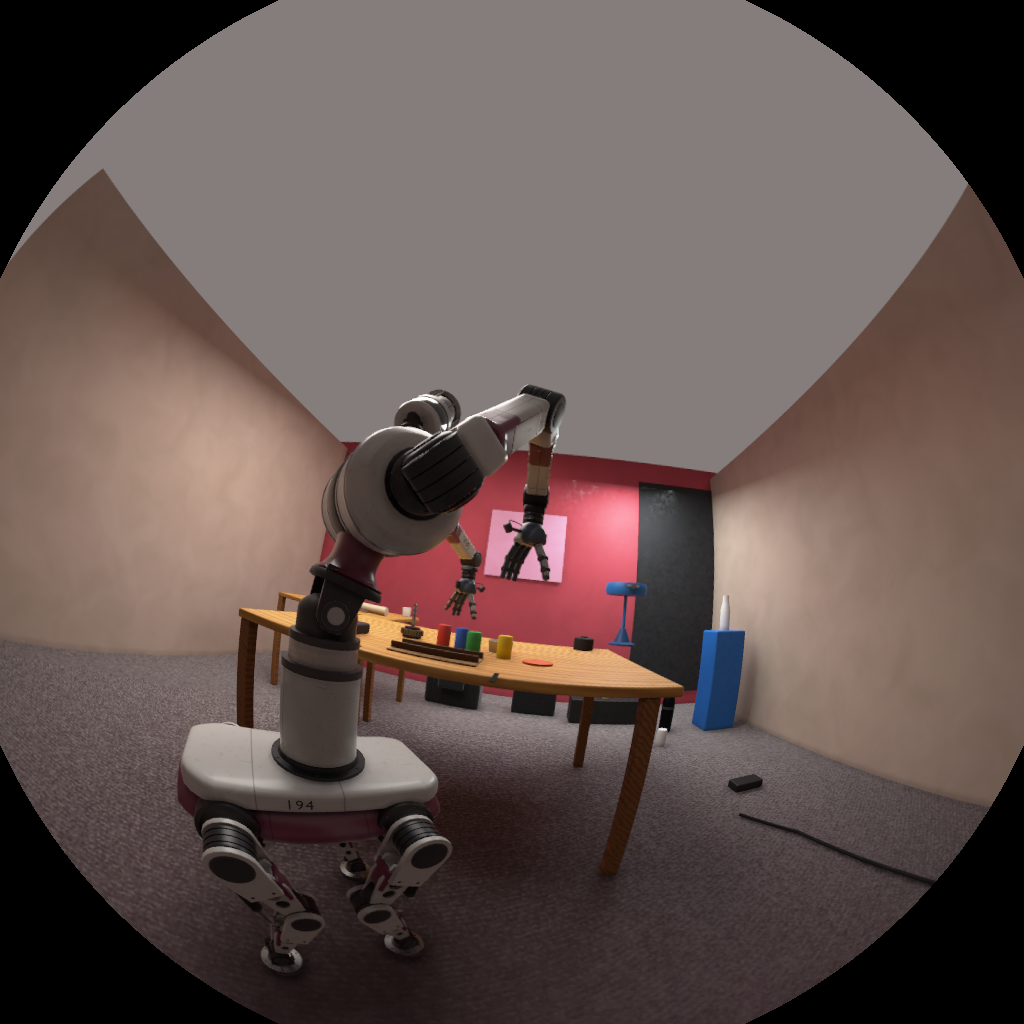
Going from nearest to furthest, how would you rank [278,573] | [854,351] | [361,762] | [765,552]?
[361,762] < [854,351] < [765,552] < [278,573]

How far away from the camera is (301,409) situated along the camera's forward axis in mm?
3010

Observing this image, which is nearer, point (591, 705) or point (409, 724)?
point (591, 705)

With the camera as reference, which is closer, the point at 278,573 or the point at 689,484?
the point at 278,573

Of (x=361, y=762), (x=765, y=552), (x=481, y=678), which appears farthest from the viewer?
(x=765, y=552)

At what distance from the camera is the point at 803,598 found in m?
1.770

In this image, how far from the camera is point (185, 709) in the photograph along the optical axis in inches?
38.25

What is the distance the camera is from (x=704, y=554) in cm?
336.1

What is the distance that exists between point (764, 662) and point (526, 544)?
2.604m

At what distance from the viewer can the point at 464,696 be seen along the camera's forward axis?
2534 millimetres

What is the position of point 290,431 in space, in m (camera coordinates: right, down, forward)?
(-2.271, -0.825, 2.899)

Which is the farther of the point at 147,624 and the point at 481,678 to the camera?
the point at 147,624

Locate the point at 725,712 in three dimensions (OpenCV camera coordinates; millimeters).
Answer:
(1736, 1631, 2036)

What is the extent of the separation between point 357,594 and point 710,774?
2.091 m

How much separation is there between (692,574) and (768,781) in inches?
97.56

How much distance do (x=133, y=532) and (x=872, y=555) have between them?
4.626m

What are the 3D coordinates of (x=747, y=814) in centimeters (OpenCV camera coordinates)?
(105.2, 135.1, 80.7)

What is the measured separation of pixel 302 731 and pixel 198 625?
263.3 centimetres

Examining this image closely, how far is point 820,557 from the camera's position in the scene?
1.650 metres

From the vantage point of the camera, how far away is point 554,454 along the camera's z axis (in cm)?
382.1

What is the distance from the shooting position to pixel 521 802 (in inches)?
45.19

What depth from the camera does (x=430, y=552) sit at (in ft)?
11.766

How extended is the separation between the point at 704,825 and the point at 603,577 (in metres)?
2.653
